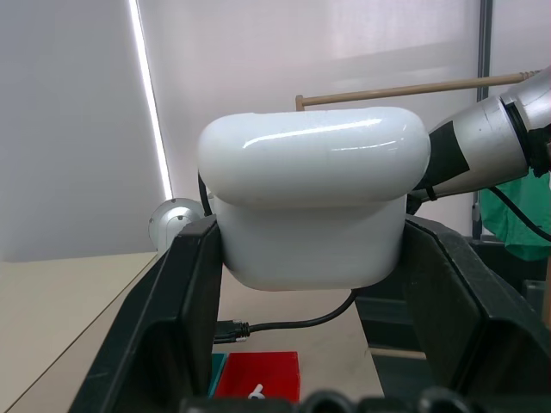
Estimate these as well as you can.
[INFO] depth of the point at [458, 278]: 6.5 centimeters
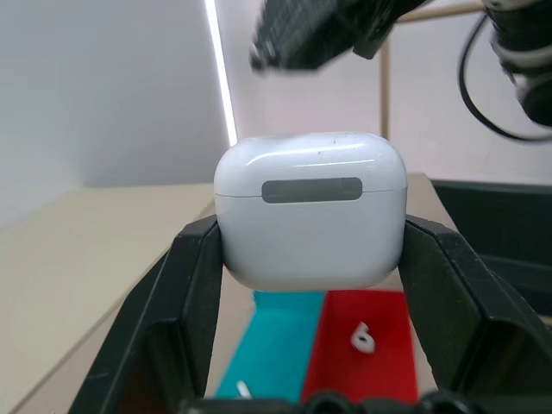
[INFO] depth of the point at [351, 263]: 8.9 centimeters
